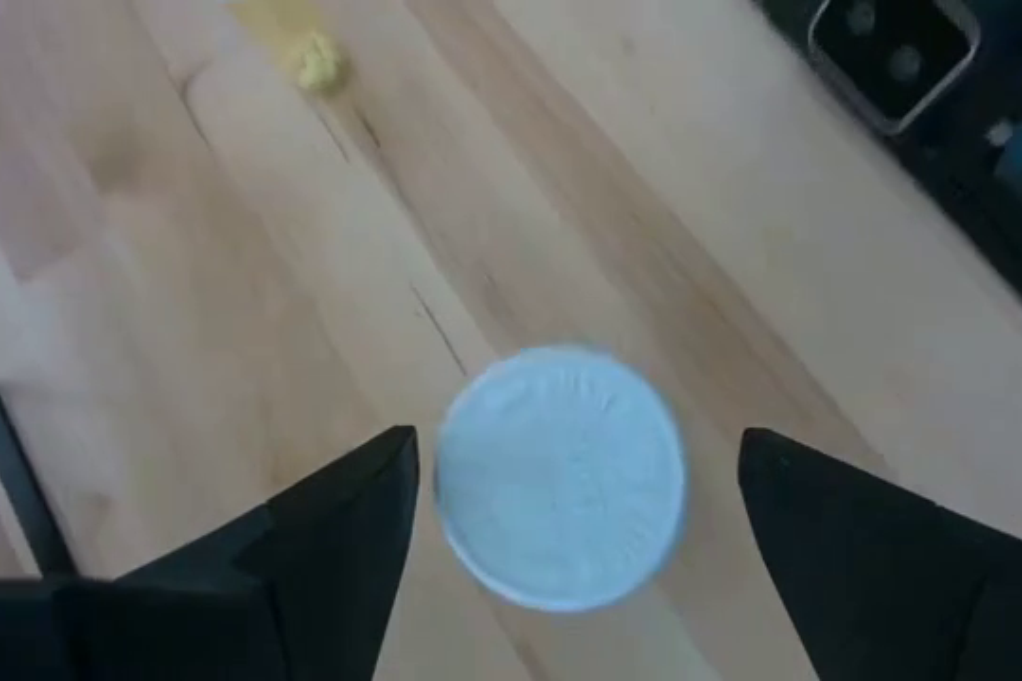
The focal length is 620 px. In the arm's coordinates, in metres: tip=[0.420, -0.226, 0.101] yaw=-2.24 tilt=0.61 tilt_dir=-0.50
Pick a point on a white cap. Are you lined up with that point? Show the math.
White cap: at (559, 502)
Going straight down, the gripper lands at: (582, 453)
Offset right in the picture ~ -0.003 m
Offset up in the picture ~ -0.009 m
Picture right, in the arm's axes = (cos(yaw), sin(yaw)) = (cos(-2.24), sin(-2.24)) = (-0.620, -0.784)
Picture up, in the arm's axes = (-sin(yaw), cos(yaw)) = (0.784, -0.620)
Move = offset right * picture right + offset up * picture up = -0.003 * (-0.620, -0.784) + (-0.009) * (0.784, -0.620) = (-0.005, 0.008) m
New position = tip + move = (0.420, -0.226) + (-0.005, 0.008) = (0.415, -0.218) m
Length of the move = sqrt((-0.005)**2 + 0.008**2) = 0.009 m
Lined up (within 0.02 m)? 0.009 < 0.02, so yes
